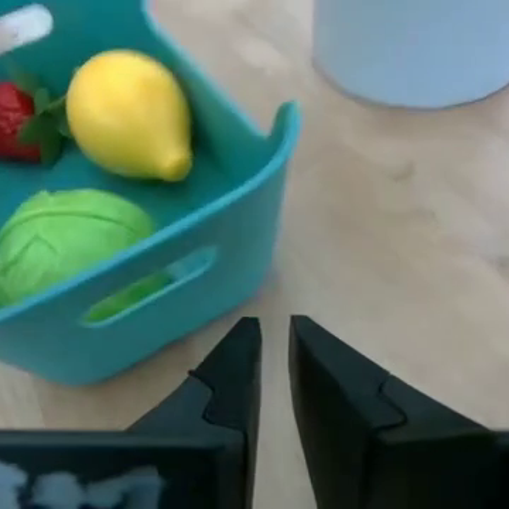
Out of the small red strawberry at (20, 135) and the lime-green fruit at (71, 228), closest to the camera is the lime-green fruit.
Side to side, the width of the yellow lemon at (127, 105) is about 4.5 cm.
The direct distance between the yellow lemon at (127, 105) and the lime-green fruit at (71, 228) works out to 5.5 cm.
